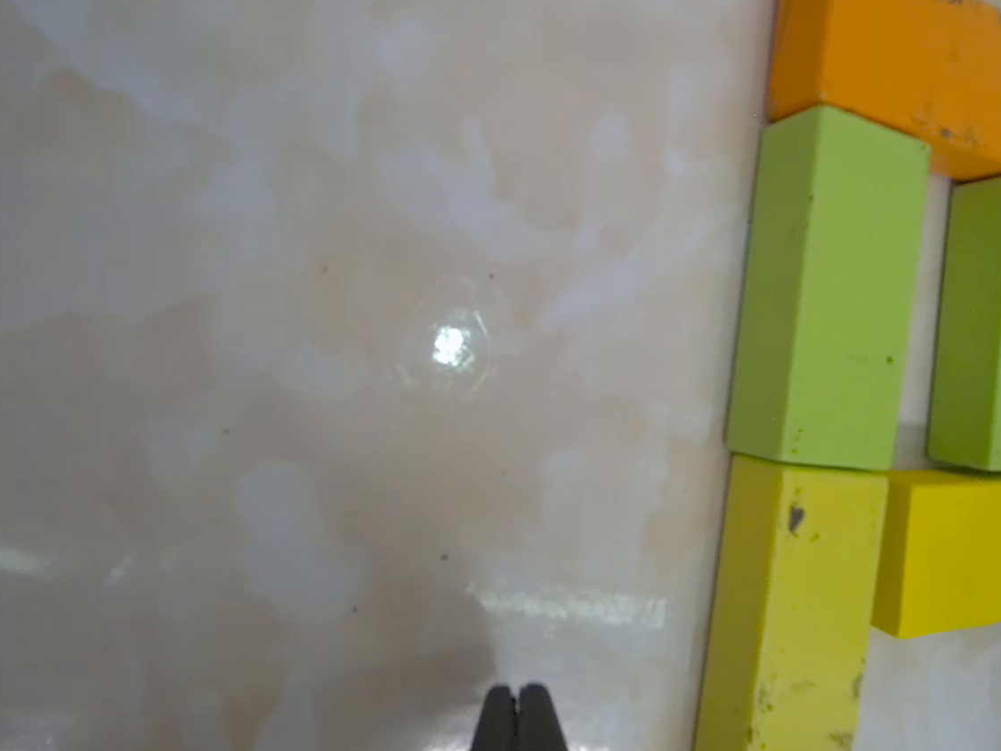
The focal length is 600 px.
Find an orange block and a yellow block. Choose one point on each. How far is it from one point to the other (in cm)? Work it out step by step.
Orange block: pixel (893, 46), depth: about 11.1 cm
Yellow block: pixel (804, 517), depth: about 11.0 cm
Gap in the image plane: about 8.3 cm
Depth gap = 11.1 - 11.0 = 0.1 cm
Straight-line distance = sqrt(gap in the image plane^2 + depth gap^2) = sqrt(8.3^2 + 0.1^2) = 8.3 cm
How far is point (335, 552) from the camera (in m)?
0.09
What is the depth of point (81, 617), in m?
0.08
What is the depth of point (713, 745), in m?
0.12
